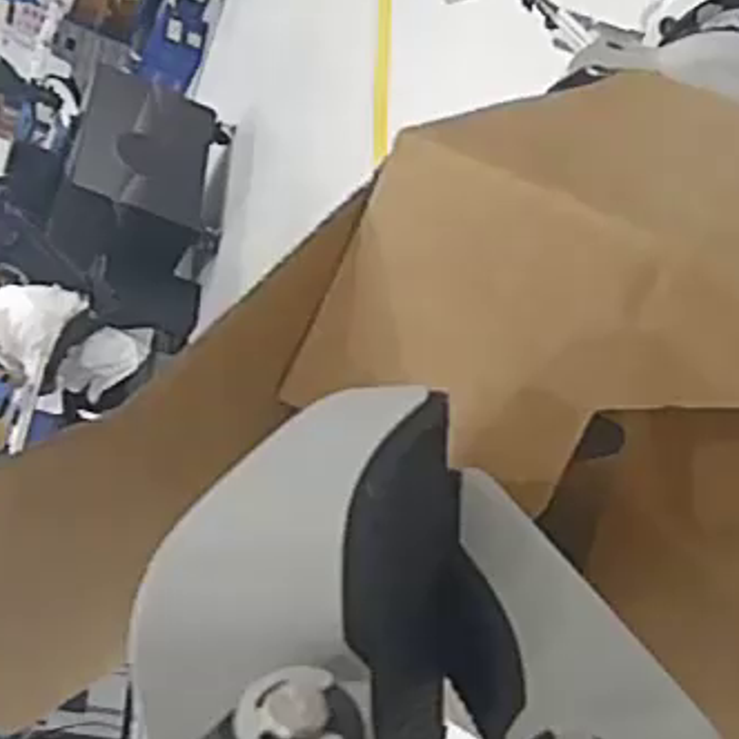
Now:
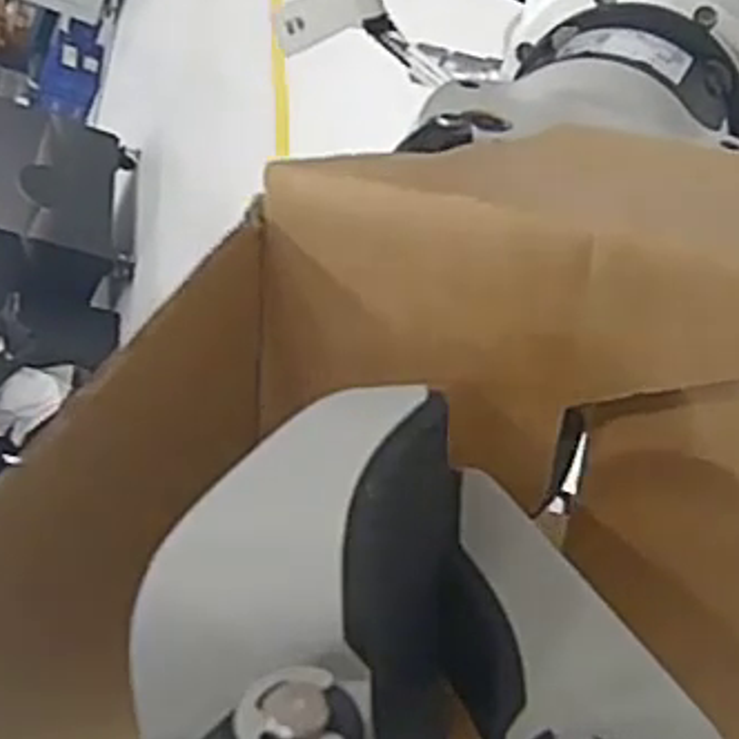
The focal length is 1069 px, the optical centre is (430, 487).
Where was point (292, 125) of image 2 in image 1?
[391, 110]
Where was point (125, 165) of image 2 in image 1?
[220, 140]
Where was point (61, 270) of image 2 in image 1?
[149, 237]
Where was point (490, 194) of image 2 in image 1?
moved
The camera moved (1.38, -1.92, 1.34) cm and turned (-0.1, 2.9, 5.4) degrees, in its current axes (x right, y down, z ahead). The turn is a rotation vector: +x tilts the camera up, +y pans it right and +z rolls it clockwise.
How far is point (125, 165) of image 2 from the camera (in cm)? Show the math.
Same point in image 1: (220, 140)
Lens distortion: small
Without the rotation = (220, 140) rotated by (0.1, -2.9, -5.4) degrees = (131, 158)
Parallax in y = 158 - 165 = -7 px, too small to triangulate
Depth ~ 467.6 cm
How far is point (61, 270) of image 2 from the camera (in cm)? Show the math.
Same point in image 1: (149, 237)
Lens distortion: small
Without the rotation = (149, 237) rotated by (0.1, -2.9, -5.4) degrees = (67, 262)
Parallax in y = 262 - 270 = -8 px, too small to triangulate
Depth ~ 420.3 cm
